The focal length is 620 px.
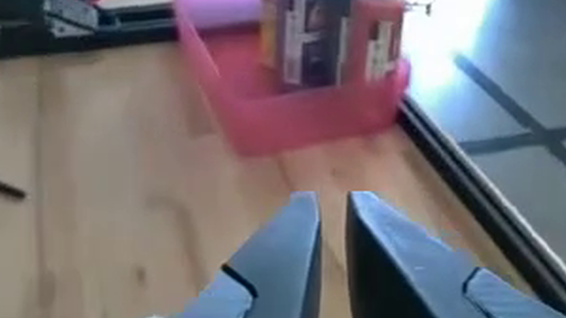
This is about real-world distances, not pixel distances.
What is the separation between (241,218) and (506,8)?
2790 millimetres

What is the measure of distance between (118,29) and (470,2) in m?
2.598

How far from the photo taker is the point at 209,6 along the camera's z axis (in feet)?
2.425

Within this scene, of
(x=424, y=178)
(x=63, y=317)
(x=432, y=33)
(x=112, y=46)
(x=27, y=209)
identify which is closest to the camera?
(x=63, y=317)

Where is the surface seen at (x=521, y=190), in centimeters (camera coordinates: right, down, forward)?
(71.7, 9.2, 185.5)

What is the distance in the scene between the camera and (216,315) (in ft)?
0.214

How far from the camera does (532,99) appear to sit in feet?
7.490

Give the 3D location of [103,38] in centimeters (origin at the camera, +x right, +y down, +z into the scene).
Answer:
(-21.6, -14.5, 73.1)

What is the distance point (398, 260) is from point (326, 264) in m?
0.404

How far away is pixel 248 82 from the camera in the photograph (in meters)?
0.690

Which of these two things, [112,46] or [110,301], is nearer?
[110,301]

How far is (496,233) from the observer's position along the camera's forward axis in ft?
1.635

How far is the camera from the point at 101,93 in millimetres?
655

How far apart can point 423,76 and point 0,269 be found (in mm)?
2109

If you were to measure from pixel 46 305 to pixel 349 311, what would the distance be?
211 mm

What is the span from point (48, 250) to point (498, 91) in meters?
2.116

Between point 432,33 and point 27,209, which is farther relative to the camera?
point 432,33

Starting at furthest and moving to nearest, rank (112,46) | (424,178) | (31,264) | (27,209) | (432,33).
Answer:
1. (432,33)
2. (112,46)
3. (424,178)
4. (27,209)
5. (31,264)

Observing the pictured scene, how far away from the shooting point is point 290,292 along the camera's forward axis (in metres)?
0.071

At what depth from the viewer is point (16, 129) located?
0.599 metres

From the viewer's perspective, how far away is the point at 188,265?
47.0cm

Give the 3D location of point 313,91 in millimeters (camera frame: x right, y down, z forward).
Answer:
(27, -61, 551)

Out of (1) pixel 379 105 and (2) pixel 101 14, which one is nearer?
(1) pixel 379 105
